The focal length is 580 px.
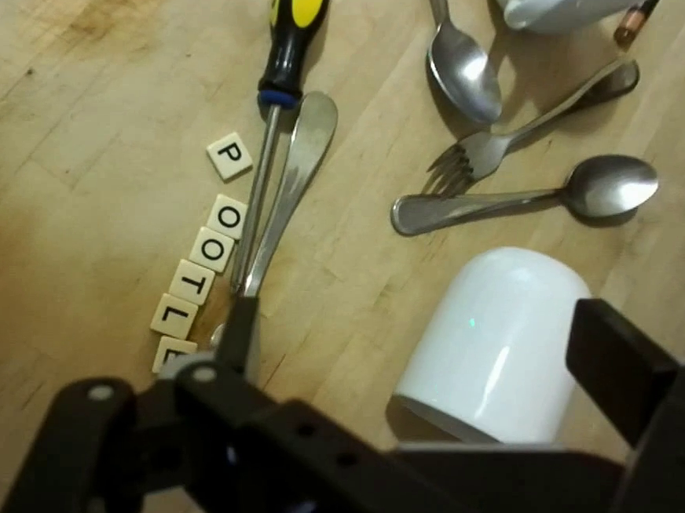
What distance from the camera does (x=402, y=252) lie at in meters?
0.339

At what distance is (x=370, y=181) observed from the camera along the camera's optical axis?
1.084 feet

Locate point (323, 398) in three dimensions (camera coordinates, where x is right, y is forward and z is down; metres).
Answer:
(-0.011, 0.316, 0.078)

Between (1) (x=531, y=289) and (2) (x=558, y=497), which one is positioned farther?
(1) (x=531, y=289)

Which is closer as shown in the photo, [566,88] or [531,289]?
[531,289]

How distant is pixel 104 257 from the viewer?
0.267 m

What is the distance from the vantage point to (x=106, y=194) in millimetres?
267

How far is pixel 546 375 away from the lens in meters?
0.286

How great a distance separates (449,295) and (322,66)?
14.4 cm

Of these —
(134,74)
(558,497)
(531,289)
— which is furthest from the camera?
(531,289)

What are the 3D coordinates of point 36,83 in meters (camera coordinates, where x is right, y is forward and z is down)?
(-0.140, 0.255, -0.079)

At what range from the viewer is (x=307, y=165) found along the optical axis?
31.1 centimetres

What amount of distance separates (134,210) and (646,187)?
0.319 metres

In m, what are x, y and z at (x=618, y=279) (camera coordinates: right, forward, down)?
(0.190, 0.414, 0.016)

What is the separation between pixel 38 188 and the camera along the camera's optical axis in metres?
0.254

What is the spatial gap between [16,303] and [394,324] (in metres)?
0.198

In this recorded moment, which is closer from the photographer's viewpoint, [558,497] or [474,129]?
[558,497]

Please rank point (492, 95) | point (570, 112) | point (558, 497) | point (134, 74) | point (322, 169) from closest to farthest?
point (558, 497)
point (134, 74)
point (322, 169)
point (492, 95)
point (570, 112)

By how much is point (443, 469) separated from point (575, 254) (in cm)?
33.6

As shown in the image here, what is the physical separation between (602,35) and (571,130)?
0.238 ft

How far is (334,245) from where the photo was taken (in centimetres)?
32.0

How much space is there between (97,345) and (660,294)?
0.381 meters

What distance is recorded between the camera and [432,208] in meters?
0.345
